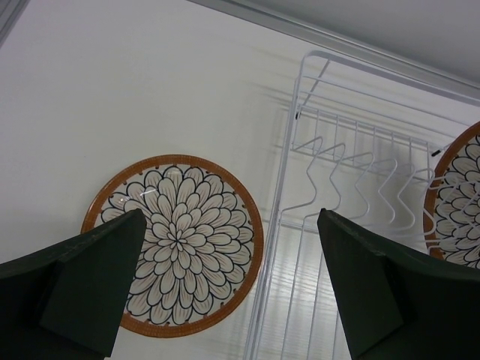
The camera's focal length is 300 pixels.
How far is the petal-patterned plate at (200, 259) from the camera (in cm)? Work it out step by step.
True span ≈ 20.5 cm
Opposite edges: (144, 159), (213, 324)
Span in pixels = √((213 − 144)² + (324 − 159)²) = 179 px
Distance from the camera = focal length × true span / span in pixels = 300 × 20.5 / 179 = 34.4 cm
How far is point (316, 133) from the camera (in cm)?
44.3
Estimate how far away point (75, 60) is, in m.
0.41
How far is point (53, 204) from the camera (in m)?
0.35
